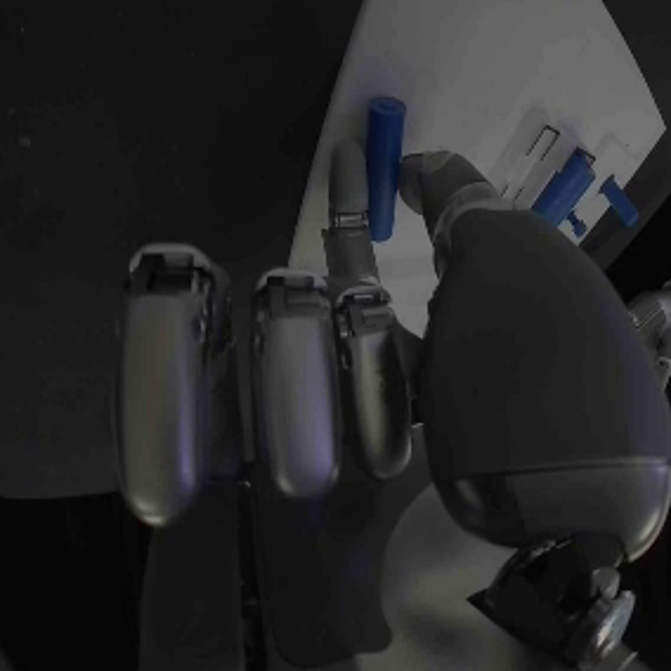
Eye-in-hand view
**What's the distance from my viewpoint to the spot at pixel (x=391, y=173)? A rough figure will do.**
around 12 cm

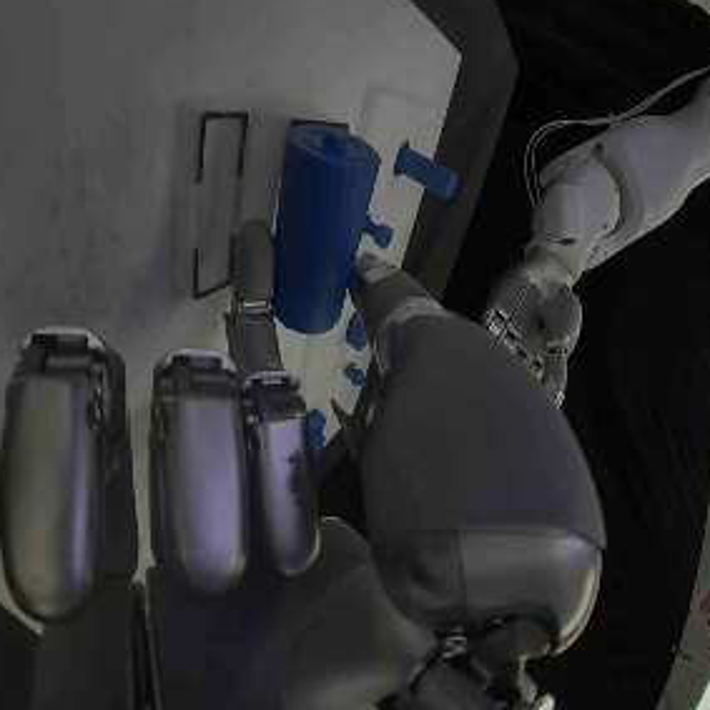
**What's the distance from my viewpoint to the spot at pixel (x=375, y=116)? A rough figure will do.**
around 18 cm

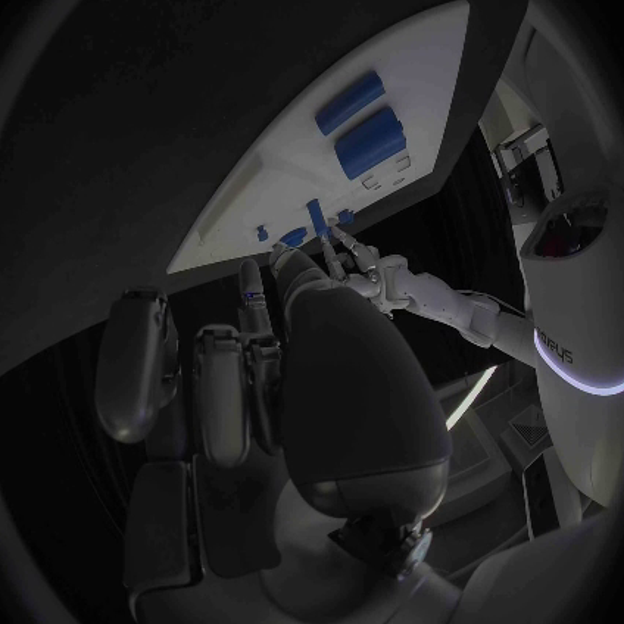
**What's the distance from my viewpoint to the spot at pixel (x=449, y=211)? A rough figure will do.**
around 112 cm

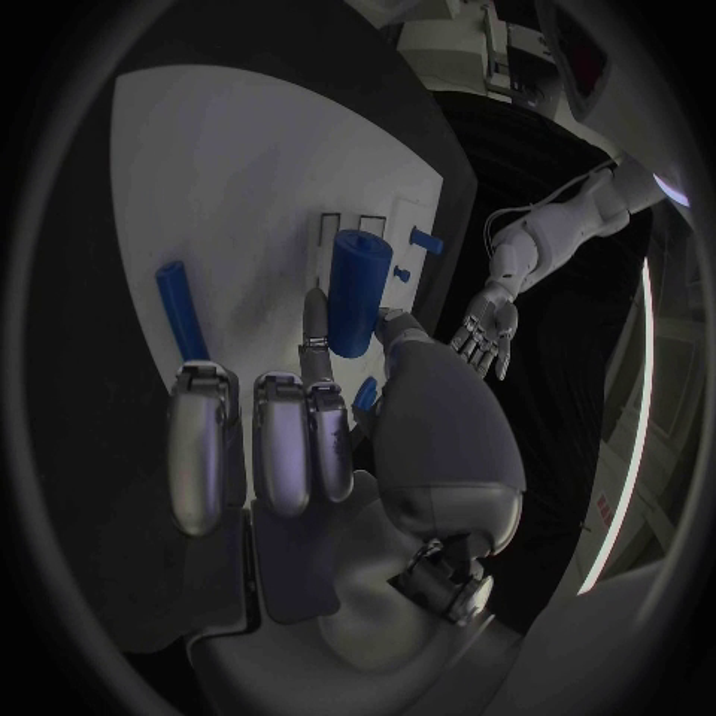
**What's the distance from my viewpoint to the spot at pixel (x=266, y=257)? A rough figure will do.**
around 11 cm

